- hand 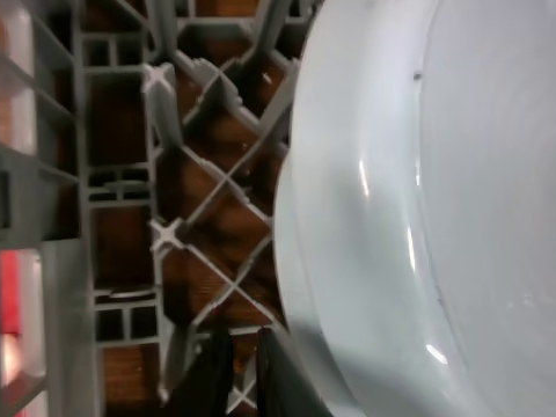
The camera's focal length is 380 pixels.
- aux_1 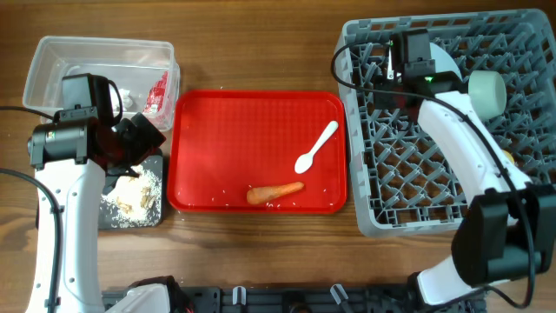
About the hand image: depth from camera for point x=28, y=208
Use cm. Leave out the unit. 12.8
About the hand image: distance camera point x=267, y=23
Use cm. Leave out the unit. 19.5
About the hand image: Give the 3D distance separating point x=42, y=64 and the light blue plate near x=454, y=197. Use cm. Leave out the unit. 16.8
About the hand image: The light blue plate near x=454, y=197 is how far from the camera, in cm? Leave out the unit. 8.4
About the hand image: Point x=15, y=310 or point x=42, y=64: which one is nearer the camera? point x=42, y=64
